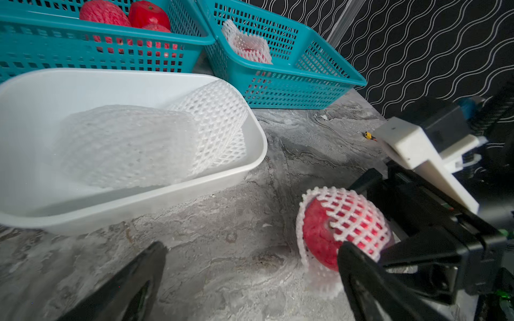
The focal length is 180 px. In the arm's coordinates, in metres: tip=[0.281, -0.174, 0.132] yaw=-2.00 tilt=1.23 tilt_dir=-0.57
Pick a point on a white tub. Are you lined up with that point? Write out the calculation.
White tub: pixel (111, 211)
Going straight down, the gripper lands at: (210, 287)
Offset right in the image: about -0.092 m
Offset up in the image: about 0.034 m
Image right, in the arm's axes = (cos(yaw), sin(yaw)) = (cos(-2.00), sin(-2.00)) = (-0.416, -0.909)
Image up, in the arm's axes = (-sin(yaw), cos(yaw)) = (0.909, -0.416)
Move = offset right * image right + offset up * image up = -0.092 * (-0.416, -0.909) + 0.034 * (0.909, -0.416) = (0.069, 0.069) m
New position = tip + move = (0.281, -0.174) + (0.069, 0.069) = (0.350, -0.105) m
Distance to move = sqrt(0.069^2 + 0.069^2) = 0.098 m
Lined up (within 0.02 m)? 0.098 >= 0.02, so no
